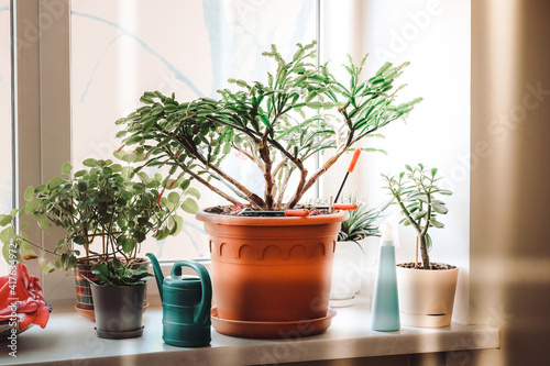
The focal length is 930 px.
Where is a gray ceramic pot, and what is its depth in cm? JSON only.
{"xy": [119, 310], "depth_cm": 180.8}
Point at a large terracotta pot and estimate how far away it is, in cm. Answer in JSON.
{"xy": [272, 265], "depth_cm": 182.0}
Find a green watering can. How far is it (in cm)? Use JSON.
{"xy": [185, 305], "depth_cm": 177.4}
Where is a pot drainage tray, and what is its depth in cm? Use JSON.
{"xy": [272, 326], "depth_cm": 181.9}
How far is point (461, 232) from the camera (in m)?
1.916
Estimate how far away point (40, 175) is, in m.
2.023
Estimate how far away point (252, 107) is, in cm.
183.8
